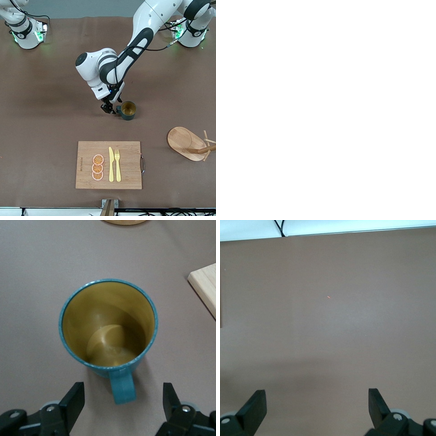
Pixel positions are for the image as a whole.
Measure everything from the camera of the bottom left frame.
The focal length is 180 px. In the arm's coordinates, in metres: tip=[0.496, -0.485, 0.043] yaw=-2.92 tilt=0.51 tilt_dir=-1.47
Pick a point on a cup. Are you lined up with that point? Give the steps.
Cup: at (109, 328)
Spot straight below the gripper: (123, 395)
Offset right in the image ≈ -0.020 m
Offset up in the image ≈ 0.087 m
Image right, in the arm's axes = (cos(yaw), sin(yaw)) = (cos(-2.92), sin(-2.92)) = (-0.976, -0.220)
Image up, in the arm's axes = (-sin(yaw), cos(yaw)) = (0.220, -0.976)
Move = offset right * image right + offset up * image up = -0.020 * (-0.976, -0.220) + 0.087 * (0.220, -0.976) = (0.039, -0.081) m
Target = tip + move = (0.496, -0.485) + (0.039, -0.081) = (0.535, -0.566) m
Length of the move = sqrt(0.039^2 + (-0.081)^2) = 0.090 m
Lined up (within 0.02 m)? 0.090 >= 0.02, so no
